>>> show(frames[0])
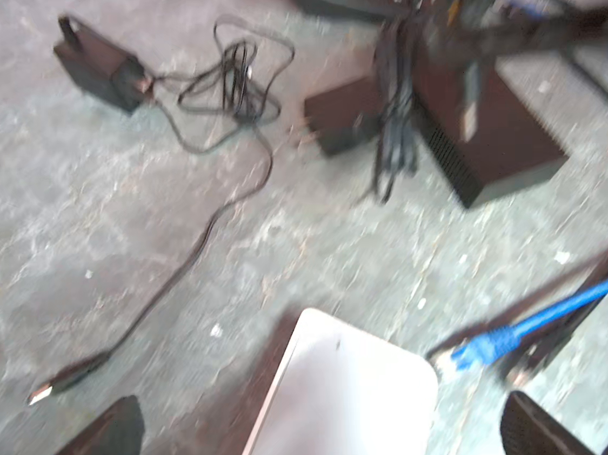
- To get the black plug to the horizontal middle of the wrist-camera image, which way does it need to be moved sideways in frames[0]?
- Right
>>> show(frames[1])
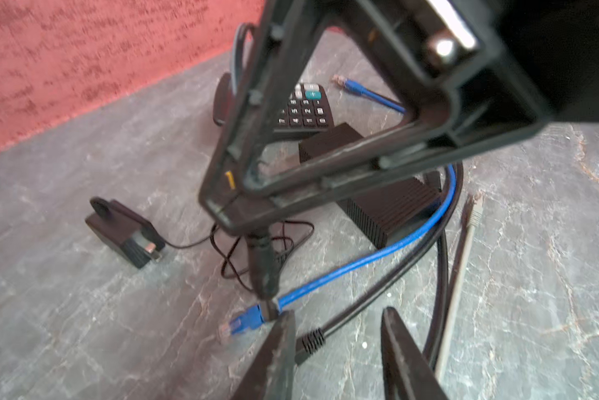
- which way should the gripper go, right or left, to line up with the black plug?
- Left
